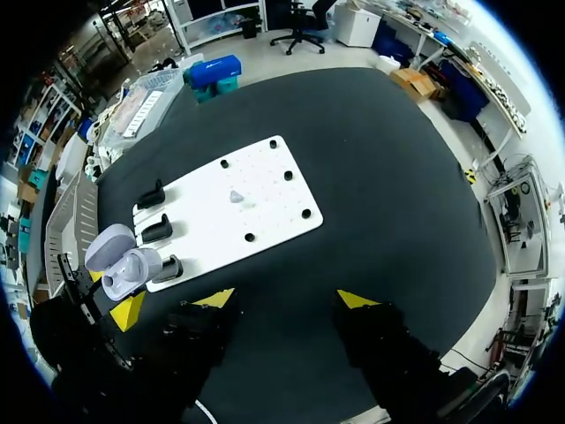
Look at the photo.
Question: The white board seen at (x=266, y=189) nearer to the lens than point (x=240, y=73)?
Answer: yes

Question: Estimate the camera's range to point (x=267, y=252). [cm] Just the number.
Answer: 25

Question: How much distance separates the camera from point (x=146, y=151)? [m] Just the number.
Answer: 0.30

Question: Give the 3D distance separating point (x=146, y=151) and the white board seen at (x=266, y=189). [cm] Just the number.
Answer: 29

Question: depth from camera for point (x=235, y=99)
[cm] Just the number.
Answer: 32

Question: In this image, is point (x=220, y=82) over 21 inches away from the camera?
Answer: yes

